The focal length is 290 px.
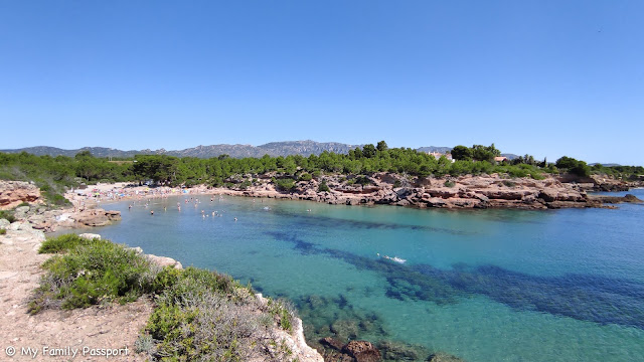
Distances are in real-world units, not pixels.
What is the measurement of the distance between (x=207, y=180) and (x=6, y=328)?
64.0m

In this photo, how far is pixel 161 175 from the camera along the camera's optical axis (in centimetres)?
6219

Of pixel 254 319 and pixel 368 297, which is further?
pixel 368 297

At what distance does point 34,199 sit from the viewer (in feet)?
96.7

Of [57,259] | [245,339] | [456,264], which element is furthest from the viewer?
[456,264]

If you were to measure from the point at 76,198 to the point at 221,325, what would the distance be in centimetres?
4947

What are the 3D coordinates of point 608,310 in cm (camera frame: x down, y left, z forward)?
(593, -1312, 1341)

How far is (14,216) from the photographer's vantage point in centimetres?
2409

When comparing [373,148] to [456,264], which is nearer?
[456,264]

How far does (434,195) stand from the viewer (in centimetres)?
4547

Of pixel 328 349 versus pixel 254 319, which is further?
pixel 328 349

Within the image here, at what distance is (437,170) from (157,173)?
55734 millimetres

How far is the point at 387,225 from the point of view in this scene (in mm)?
31641

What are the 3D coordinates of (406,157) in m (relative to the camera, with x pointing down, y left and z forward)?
(-4.74, -16.84, 58.59)

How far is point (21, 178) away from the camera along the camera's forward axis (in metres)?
32.0

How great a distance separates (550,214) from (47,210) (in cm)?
5899

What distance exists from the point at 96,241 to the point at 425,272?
666 inches

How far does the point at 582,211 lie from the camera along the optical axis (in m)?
40.3

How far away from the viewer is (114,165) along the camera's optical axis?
72062mm

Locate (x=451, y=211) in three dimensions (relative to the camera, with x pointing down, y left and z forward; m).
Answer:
(4.29, -18.07, 40.88)

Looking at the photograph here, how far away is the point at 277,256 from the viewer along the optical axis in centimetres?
2042

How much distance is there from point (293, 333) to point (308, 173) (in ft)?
167

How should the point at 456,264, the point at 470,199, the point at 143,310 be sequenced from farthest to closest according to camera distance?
the point at 470,199, the point at 456,264, the point at 143,310
